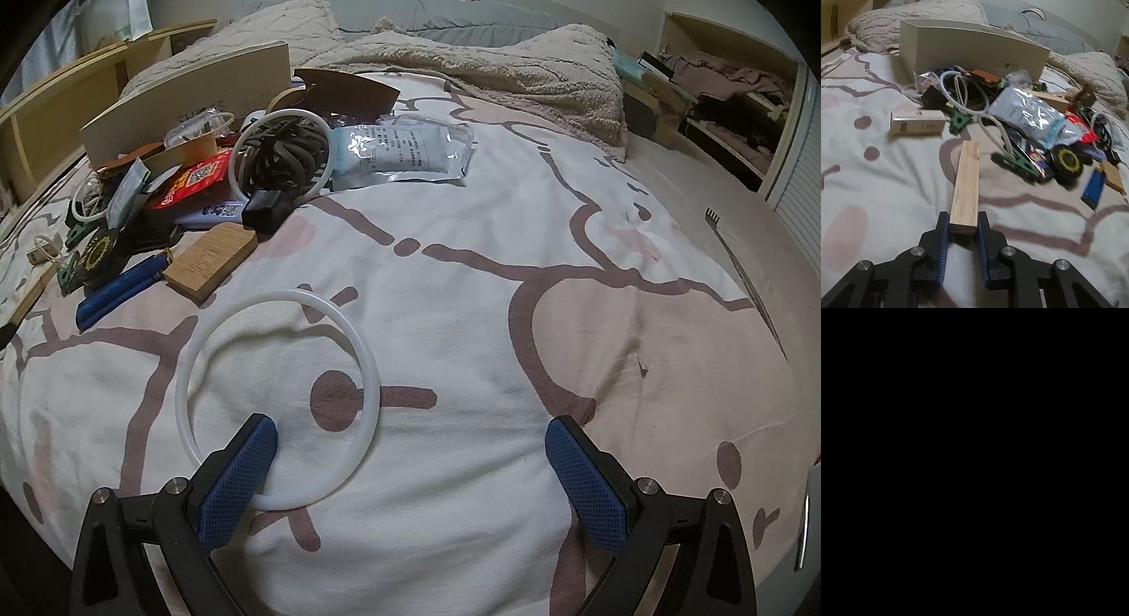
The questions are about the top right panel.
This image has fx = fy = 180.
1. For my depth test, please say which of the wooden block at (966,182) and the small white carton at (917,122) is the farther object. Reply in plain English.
Measured from the camera, the farther of the wooden block at (966,182) and the small white carton at (917,122) is the small white carton.
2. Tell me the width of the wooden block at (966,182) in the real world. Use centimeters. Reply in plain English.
The real width of the wooden block at (966,182) is roughly 1.8 centimeters.
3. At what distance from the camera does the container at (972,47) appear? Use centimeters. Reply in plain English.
Seen from the camera, the container at (972,47) lies at a depth of 24.9 centimeters.
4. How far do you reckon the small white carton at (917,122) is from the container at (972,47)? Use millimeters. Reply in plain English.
The vector from the small white carton at (917,122) to the container at (972,47) has a length of 195 millimeters.
